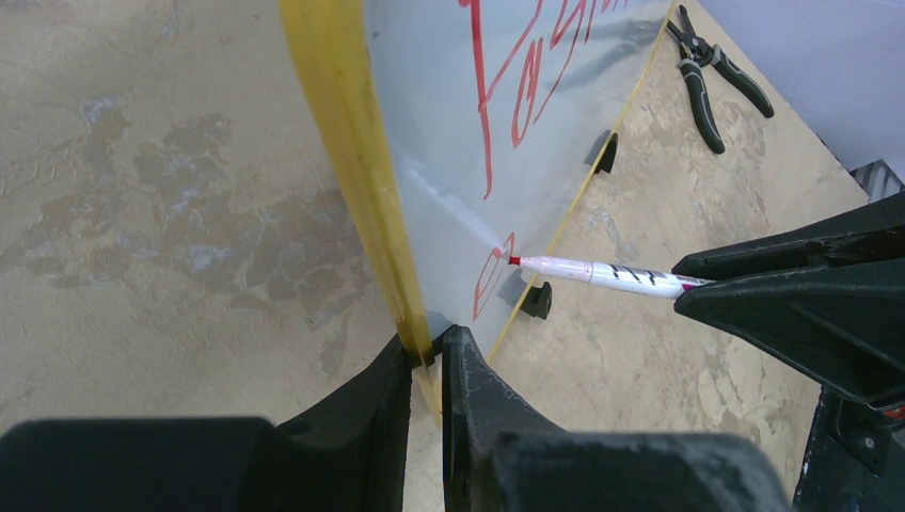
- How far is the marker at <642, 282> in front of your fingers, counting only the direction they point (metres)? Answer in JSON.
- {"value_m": 0.035}
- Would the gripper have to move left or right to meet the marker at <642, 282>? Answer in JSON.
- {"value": "right"}
